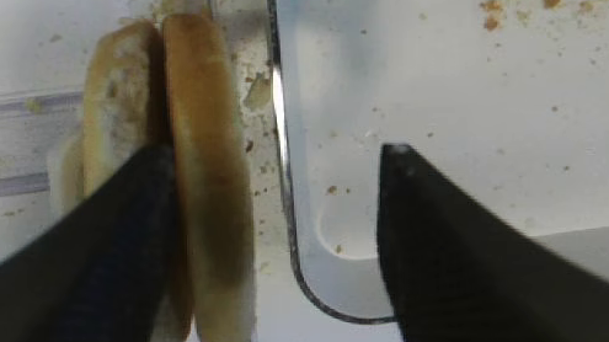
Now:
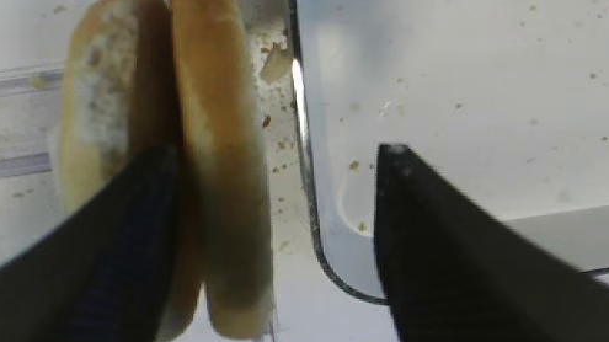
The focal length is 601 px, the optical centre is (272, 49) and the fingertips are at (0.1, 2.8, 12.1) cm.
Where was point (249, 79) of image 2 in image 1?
[234, 105]
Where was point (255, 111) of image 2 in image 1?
[239, 135]
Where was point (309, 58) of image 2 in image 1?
[290, 87]
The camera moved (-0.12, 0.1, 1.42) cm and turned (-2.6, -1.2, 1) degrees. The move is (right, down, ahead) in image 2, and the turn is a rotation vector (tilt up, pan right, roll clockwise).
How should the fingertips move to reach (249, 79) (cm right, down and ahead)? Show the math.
Same point in image 1: (234, 105)
Lens distortion: small
Corrected for the turn = (234, 105) rotated by (2.6, 1.2, -1) degrees = (247, 78)
Shift in x = 247 − 249 = -2 px, too small to triangulate
Depth ≈ 12.0 cm
Right of the camera = (x − centre x) × depth ÷ focal length = (249 − 272) × 12.0 ÷ 601 = -0.5 cm
Down from the camera = (y − centre y) × depth ÷ focal length = (79 − 49) × 12.0 ÷ 601 = 0.6 cm
From the fingertips = (right, down, depth) − fingertips = (-0.5, 0.6, 12.0) − (0.1, 2.8, 12.1) = (-0.6, -2.2, -0.1) cm
Would the fingertips close on that exact spot? no
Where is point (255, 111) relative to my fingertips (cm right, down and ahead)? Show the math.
Same point in image 1: (239, 135)
Lens distortion: small
Corrected for the turn = (239, 135) rotated by (2.6, 1.2, -1) degrees = (253, 108)
Shift in y = 108 − 111 = -3 px, too small to triangulate
Depth ≈ 11.8 cm
Right of the camera = (x − centre x) × depth ÷ focal length = (255 − 272) × 11.8 ÷ 601 = -0.3 cm
Down from the camera = (y − centre y) × depth ÷ focal length = (111 − 49) × 11.8 ÷ 601 = 1.2 cm
From the fingertips = (right, down, depth) − fingertips = (-0.3, 1.2, 11.8) − (0.1, 2.8, 12.1) = (-0.4, -1.6, -0.3) cm
Would the fingertips close on that exact spot? maybe
